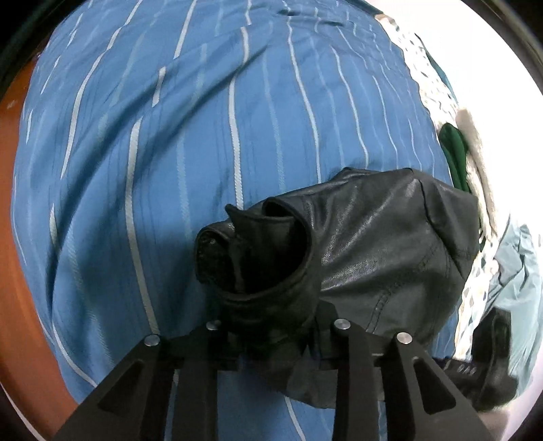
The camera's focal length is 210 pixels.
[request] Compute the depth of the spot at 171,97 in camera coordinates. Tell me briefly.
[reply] From where the picture was taken, the spot at 171,97 is about 4.1 inches away.
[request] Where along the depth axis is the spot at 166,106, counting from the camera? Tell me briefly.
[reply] The spot at 166,106 lies at roughly 4.0 inches from the camera.
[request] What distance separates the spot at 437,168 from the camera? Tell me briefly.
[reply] The camera is separated from the spot at 437,168 by 11.7 inches.
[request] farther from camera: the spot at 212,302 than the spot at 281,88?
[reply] nope
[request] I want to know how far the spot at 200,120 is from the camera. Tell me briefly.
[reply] The depth of the spot at 200,120 is 4.5 inches.
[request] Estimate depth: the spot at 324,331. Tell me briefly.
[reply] The estimated depth of the spot at 324,331 from the camera is 3.0 inches.
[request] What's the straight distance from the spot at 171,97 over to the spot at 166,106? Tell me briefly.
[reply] The spot at 171,97 and the spot at 166,106 are 0.3 inches apart.
